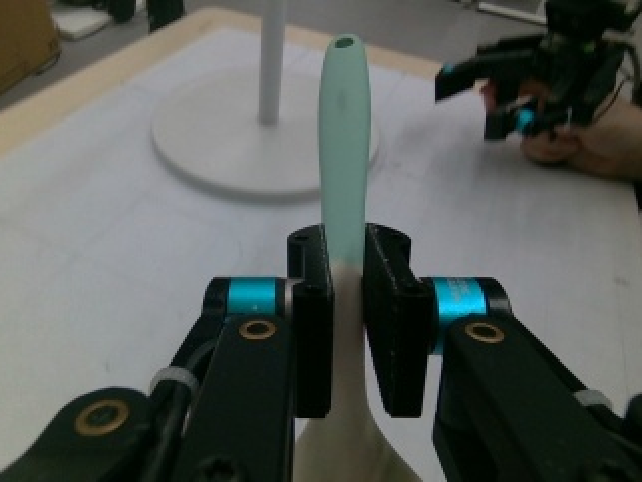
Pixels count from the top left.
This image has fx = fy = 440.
How far off is pixel column 185, row 252 from whoever took this picture (centimeters)? No need to be exact.
Somewhere near 30 cm.
Point to a mint-green handle. It may not be in the frame, in which case answer None.
column 344, row 151
Compute the norm of the vector from pixel column 418, row 388 to pixel column 271, row 342. [centimeters] No need to be exact.
My estimate is 3 cm.
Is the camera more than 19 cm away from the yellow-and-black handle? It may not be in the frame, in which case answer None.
None
